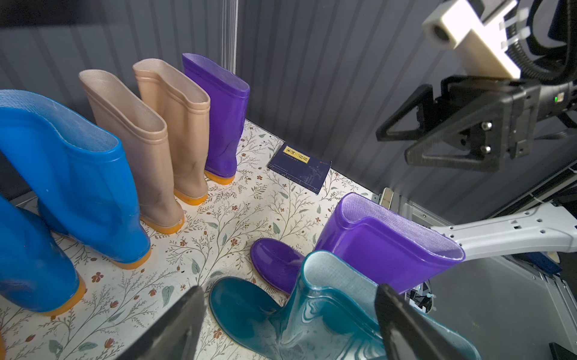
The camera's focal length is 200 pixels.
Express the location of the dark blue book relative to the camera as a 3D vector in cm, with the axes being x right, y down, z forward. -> (4.4, -3.5, 67.1)
